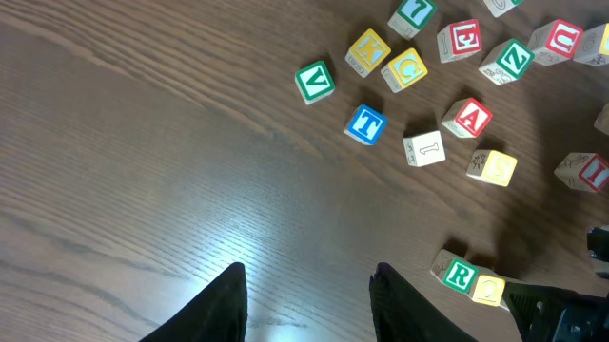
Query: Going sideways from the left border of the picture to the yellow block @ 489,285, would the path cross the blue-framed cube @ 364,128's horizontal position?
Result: yes
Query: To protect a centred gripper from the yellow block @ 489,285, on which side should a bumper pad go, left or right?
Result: right
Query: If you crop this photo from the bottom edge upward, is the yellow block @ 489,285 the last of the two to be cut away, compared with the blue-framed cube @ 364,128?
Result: no
